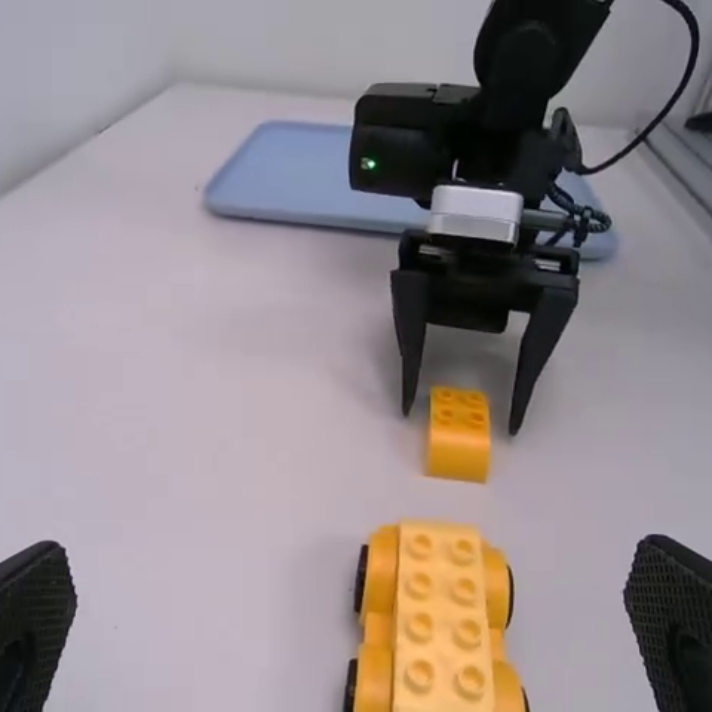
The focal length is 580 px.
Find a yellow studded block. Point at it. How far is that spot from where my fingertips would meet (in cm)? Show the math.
Where the fingertips would meet: pixel (352, 571), depth ≈ 9.5 cm
Yellow studded block: pixel (460, 426), depth ≈ 30.0 cm
Forward = object depth - fingertip depth = 30.0 - 9.5 = 20.5 cm
Right of the fingertips ≈ 5.7 cm
Down from the fingertips ≈ -0.1 cm
Straight-line distance = √(forward² + right² + down²) = √(20.5² + 5.7² + (-0.1)²) = 21.3 cm
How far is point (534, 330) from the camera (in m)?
0.306
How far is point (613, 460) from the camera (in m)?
0.320
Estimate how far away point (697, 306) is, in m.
0.459
